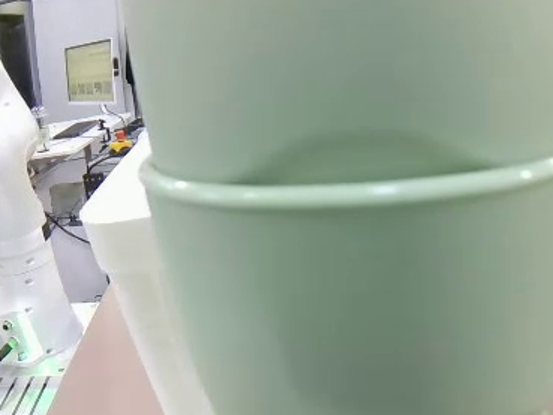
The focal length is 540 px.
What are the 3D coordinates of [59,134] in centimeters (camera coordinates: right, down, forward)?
(-119.0, -40.7, 275.0)

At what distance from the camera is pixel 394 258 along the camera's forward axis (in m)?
0.060

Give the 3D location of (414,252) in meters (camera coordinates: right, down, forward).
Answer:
(0.016, 0.005, 0.060)

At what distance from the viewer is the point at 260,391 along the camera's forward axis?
0.246ft

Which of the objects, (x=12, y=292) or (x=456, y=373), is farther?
(x=12, y=292)

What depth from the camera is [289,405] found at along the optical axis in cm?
7.3

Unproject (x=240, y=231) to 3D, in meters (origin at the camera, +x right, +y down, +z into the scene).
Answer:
(-0.004, 0.003, 0.065)

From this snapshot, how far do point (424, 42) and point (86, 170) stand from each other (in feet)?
8.633

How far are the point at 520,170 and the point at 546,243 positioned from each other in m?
0.012

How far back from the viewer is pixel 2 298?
78.8 centimetres

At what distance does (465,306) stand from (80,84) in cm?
346.5

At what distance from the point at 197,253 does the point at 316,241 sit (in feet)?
0.060

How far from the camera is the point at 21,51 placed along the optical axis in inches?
183.97

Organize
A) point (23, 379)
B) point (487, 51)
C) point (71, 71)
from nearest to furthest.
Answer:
point (487, 51)
point (23, 379)
point (71, 71)

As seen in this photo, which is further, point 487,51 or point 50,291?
point 50,291

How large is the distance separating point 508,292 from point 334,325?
0.076 feet

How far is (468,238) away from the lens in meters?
0.059

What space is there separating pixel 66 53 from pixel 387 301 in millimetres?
3592

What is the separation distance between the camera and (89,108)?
11.032 ft

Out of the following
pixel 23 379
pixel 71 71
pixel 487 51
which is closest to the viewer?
pixel 487 51

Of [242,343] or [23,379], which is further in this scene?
[23,379]

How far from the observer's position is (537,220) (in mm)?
61

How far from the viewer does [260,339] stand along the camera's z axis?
0.070 metres
